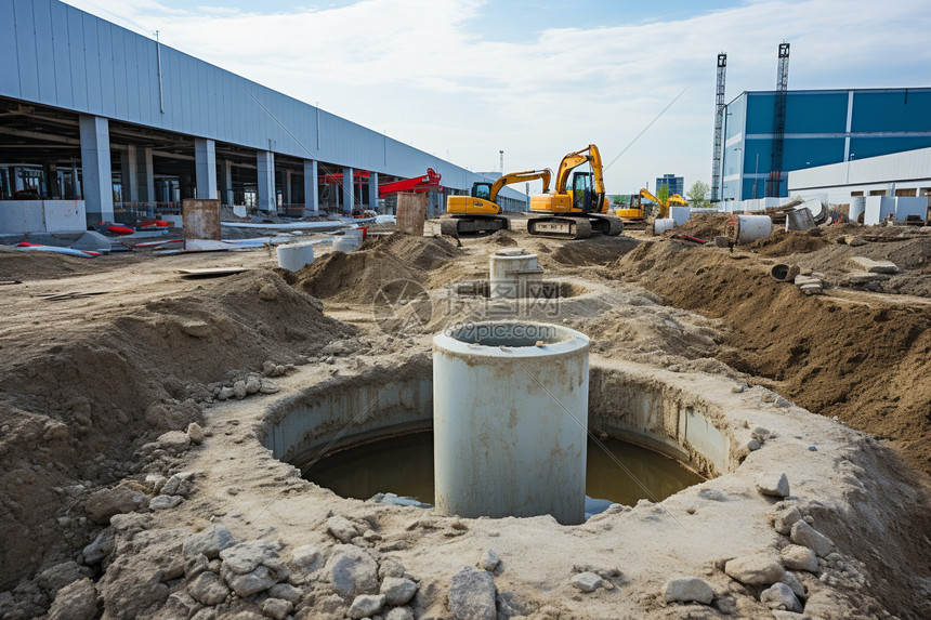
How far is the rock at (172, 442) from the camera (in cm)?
600.8
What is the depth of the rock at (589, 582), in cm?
370.1
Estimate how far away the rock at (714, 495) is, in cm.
510.2
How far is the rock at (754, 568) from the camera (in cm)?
375.4
